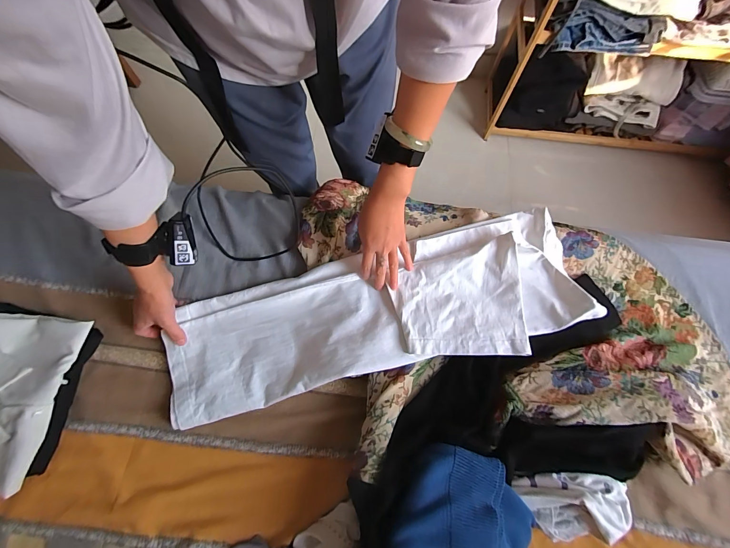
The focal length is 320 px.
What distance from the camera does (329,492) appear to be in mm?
501

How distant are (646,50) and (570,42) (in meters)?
0.221

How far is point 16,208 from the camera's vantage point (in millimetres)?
672

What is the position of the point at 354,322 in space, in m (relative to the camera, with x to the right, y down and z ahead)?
(-0.017, 0.081, 0.540)

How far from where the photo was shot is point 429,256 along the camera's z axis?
575mm

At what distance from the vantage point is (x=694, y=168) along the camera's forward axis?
131.1 centimetres

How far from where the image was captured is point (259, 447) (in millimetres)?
524

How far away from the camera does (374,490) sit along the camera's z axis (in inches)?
16.83

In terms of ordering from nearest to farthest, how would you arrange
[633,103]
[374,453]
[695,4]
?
[374,453], [695,4], [633,103]

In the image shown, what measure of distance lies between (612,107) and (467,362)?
1293mm

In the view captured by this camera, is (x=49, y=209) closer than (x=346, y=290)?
No

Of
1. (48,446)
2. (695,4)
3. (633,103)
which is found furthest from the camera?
(633,103)

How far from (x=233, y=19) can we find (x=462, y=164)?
1286 mm

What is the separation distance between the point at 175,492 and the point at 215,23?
2.165ft

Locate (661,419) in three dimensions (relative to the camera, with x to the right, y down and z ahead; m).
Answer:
(0.397, 0.194, 0.432)

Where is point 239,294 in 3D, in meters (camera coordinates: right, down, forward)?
(-0.228, 0.037, 0.585)

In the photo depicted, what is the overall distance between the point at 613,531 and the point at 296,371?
0.488 metres

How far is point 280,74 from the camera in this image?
442 millimetres

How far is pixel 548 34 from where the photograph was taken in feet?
3.103

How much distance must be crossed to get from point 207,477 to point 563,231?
2.542 feet

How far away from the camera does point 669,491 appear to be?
0.488 metres

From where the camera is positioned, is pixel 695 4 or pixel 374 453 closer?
pixel 374 453

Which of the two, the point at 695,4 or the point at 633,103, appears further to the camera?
the point at 633,103
